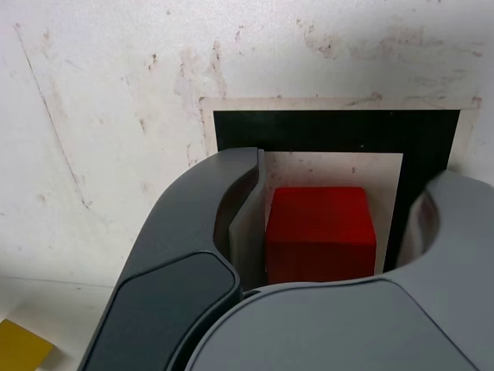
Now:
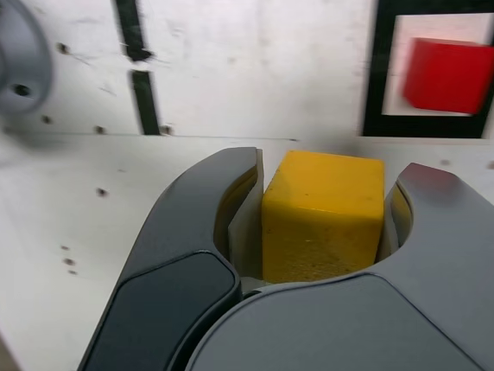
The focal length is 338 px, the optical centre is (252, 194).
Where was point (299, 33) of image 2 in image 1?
[117, 171]
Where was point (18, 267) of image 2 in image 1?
out of view
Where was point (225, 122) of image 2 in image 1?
[58, 266]
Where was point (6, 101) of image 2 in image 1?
out of view
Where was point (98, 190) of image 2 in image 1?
out of view
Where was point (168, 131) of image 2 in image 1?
out of view
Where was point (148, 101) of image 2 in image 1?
out of view
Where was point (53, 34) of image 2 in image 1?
out of view
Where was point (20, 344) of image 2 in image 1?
out of view
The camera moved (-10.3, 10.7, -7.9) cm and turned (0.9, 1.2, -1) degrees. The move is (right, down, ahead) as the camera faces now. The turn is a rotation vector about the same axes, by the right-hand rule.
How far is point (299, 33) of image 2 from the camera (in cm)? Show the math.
Same point in image 1: (117, 171)
Lens distortion: small
With the camera's turn undone = (117, 171) rotated by (-0.9, -1.2, 1) degrees = (109, 174)
Shift in x = 109 - 299 = -190 px
Pixels from centre = 109 - 252 = -143 px
Depth = (focal length · move right - pixels from centre · move ahead) / shift = (338 · (-10.3) - (-143) · (-7.9)) / (-190) = (-3481.4 - 1129.7) / (-190) = -4611.1 / (-190) = 24.3 cm
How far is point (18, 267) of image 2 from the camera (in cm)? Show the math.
Same point in image 1: out of view, so can't triangulate
Depth by eye ≈ 41.1 cm
